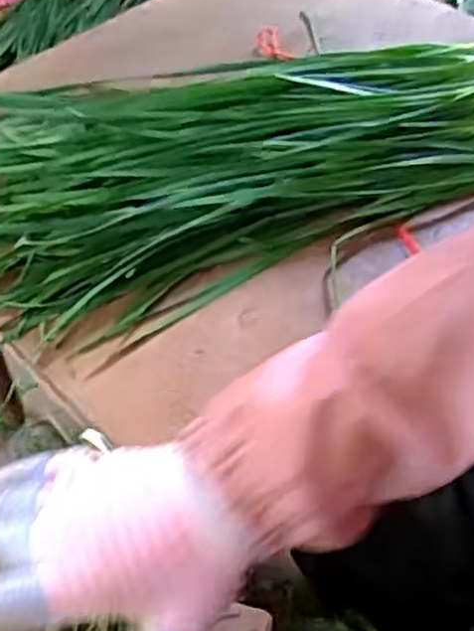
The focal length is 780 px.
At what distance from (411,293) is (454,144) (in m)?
0.326

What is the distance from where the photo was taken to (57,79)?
77.4 centimetres

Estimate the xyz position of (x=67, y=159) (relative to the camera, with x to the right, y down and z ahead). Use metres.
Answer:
(-0.140, -0.129, 0.643)

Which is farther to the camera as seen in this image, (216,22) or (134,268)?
(216,22)

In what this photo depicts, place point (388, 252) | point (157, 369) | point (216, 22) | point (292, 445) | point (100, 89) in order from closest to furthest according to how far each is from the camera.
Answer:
1. point (292, 445)
2. point (157, 369)
3. point (388, 252)
4. point (100, 89)
5. point (216, 22)

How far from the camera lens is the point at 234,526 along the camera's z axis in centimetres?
33.6

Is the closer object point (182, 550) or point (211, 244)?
point (182, 550)

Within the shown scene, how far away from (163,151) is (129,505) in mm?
355

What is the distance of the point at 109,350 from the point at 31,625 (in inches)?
9.58

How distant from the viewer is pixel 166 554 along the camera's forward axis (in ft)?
1.103

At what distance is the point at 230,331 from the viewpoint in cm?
55.9

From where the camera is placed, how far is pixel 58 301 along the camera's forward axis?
1.886 ft

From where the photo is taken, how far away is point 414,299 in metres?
0.360

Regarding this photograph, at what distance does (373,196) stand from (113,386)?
25.4 centimetres

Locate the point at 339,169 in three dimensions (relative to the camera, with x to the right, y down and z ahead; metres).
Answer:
(0.082, -0.117, 0.615)

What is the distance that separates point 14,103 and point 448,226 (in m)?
0.422

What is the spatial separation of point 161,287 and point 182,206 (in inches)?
2.58

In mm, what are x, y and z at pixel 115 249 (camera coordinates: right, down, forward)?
(-90, -49, 583)

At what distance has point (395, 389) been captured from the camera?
344 mm

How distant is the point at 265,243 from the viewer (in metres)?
0.602

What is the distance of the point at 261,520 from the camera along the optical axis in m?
0.337

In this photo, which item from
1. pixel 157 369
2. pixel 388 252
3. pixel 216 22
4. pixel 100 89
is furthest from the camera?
pixel 216 22

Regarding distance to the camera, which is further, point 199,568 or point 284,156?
point 284,156
